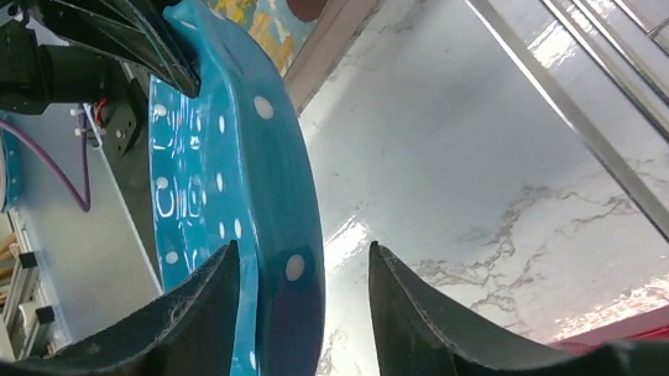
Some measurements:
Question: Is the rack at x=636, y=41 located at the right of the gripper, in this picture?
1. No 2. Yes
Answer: 2. Yes

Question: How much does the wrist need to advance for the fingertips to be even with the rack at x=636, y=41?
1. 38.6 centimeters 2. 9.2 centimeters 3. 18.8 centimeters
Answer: 2. 9.2 centimeters

